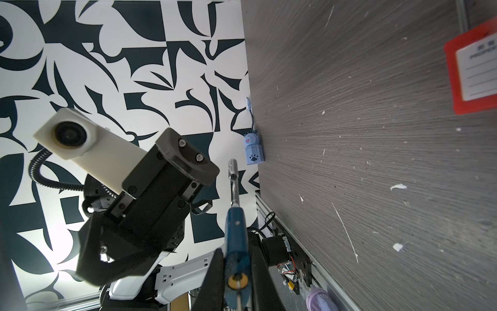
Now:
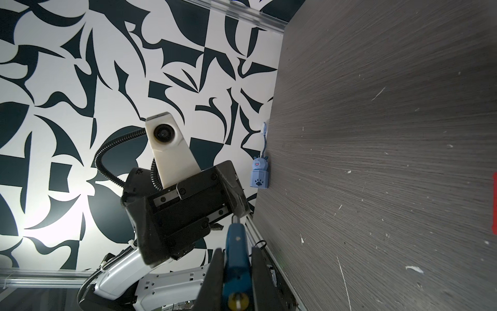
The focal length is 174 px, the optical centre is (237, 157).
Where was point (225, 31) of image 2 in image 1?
[182, 17]
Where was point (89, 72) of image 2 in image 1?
[66, 104]
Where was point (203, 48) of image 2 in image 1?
[165, 43]
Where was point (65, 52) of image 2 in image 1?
[37, 92]
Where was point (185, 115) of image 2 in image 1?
[168, 116]
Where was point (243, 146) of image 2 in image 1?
[233, 128]
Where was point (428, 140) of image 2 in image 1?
[383, 43]
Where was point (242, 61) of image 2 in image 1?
[208, 42]
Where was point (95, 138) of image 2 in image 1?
hidden
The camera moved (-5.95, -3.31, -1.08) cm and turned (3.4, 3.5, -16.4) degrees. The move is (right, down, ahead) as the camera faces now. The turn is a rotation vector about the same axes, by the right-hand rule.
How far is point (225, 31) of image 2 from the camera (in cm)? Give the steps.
Same point in image 1: (182, 17)
Lens distortion: small, but non-square pixels can throw off triangulation
Depth by eye ≈ 68.5 cm
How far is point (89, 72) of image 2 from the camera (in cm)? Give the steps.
Same point in image 1: (66, 104)
Lens distortion: small, but non-square pixels can throw off triangulation
Depth by eye ≈ 60.2 cm
